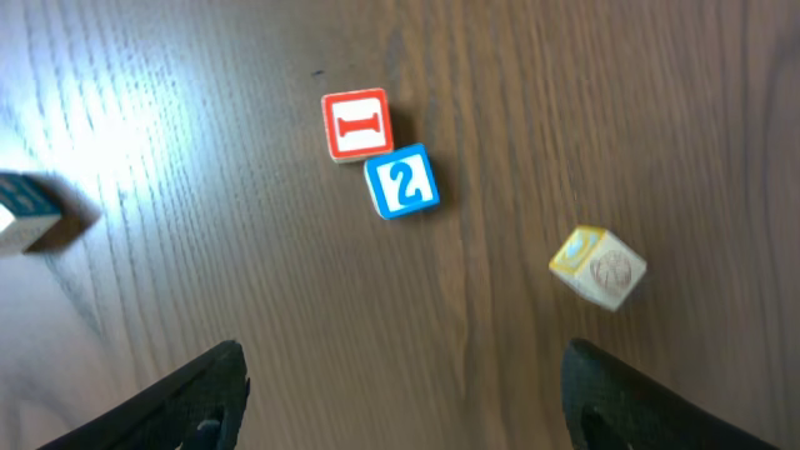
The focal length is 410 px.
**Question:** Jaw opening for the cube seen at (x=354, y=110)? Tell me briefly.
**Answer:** The width of the cube seen at (x=354, y=110) is 1.1 inches.

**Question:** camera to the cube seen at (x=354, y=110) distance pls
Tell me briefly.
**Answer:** The camera sees the cube seen at (x=354, y=110) at a depth of 7.5 inches.

